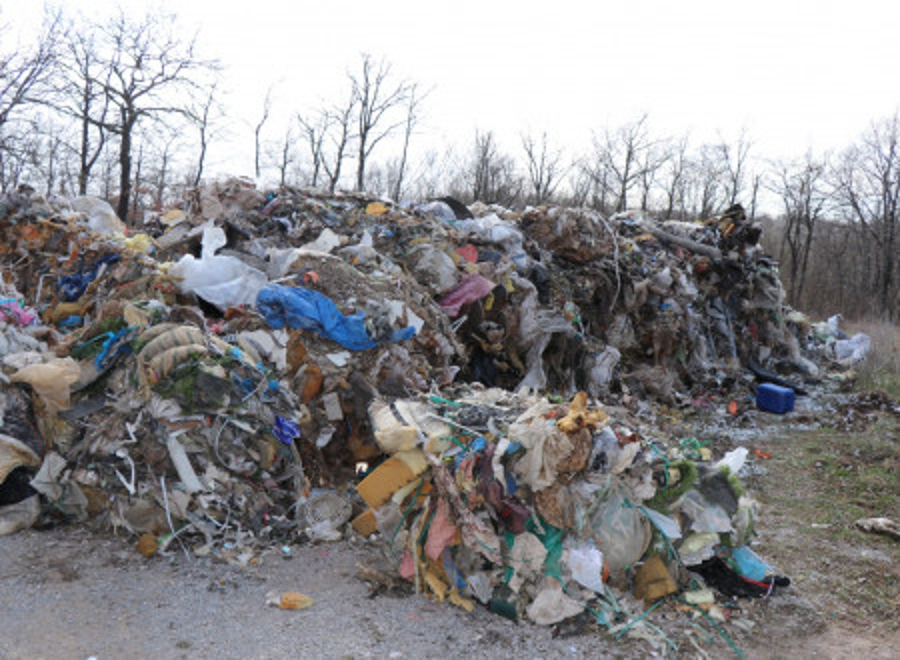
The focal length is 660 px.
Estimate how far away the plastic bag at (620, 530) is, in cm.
296.7
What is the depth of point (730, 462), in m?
3.35
